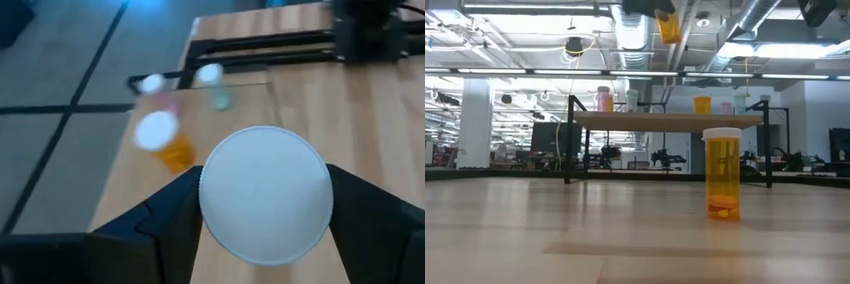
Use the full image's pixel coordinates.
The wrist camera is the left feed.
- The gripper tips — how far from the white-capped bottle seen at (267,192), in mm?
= 18
